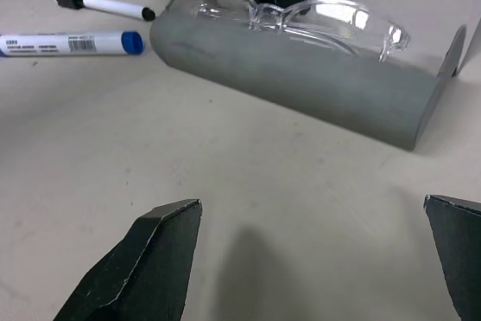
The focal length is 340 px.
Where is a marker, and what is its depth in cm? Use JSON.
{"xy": [125, 42], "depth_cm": 20.6}
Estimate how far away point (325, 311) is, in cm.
10.3
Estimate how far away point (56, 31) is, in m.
0.246
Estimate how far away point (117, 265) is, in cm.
6.3
